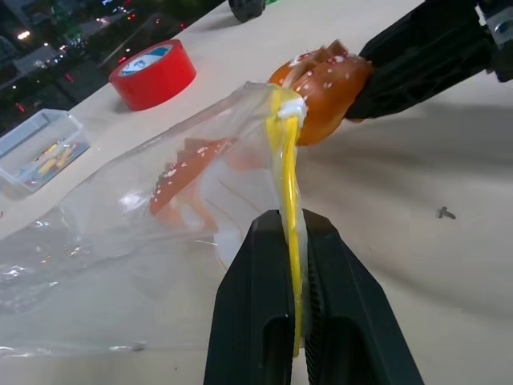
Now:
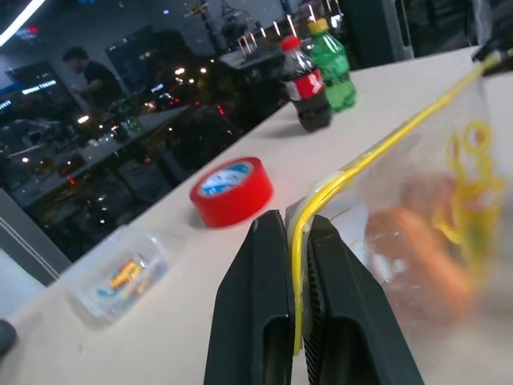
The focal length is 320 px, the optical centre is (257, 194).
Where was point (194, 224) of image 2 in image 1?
[118, 110]
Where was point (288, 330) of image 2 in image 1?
on the gripper
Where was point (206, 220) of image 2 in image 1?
[127, 102]
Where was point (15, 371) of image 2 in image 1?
out of view
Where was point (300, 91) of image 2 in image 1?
out of view
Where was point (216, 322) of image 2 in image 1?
on the gripper
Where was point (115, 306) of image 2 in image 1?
[34, 178]
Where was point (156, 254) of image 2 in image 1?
[75, 132]
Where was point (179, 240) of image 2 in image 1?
[102, 124]
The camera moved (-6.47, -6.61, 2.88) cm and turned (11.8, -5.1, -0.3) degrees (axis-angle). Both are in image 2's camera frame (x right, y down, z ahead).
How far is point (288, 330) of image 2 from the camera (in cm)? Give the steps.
In image 1: it moves with the camera, so can't triangulate
Estimated depth ≈ 6.0 cm
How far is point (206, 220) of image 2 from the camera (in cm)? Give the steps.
In image 1: (127, 102)
Lens distortion: small
With the camera's turn undone = (127, 102) rotated by (-11.8, 5.1, 0.3) degrees = (163, 171)
Parallax in y = 171 - 220 = -49 px
Pixels from centre = 171 - 194 = -23 px
Depth = (focal length * move down - pixels from centre * move ahead) / parallax = (320 * (-6.61) - (-23) * 2.88) / (-49) = (-2115.2 - (-66.24)) / (-49) = -2048.96 / (-49) = 41.8 cm
